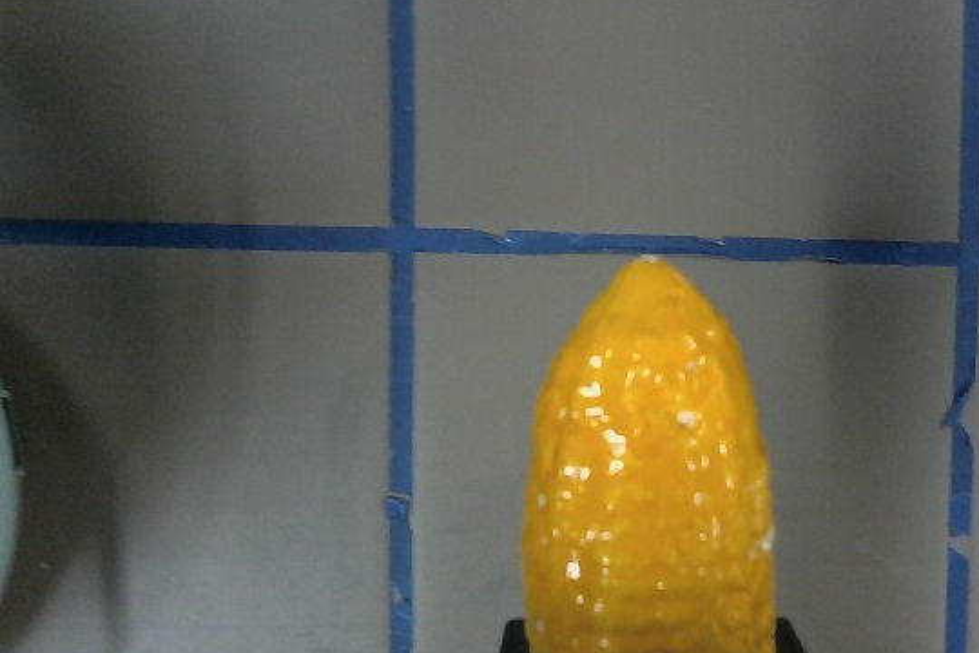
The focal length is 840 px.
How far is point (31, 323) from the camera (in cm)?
33.0
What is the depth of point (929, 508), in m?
0.355
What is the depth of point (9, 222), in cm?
32.6
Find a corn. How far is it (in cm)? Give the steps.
Location: (649, 503)
Endpoints: (524, 531), (771, 529)
Size in the image = sqrt((771 - 524)^2 + (531 - 529)^2) = 247 px
Real size: about 4.0 cm
Depth = focal length * real size / size in the image = 840 * 4.0 / 247 = 13.6 cm
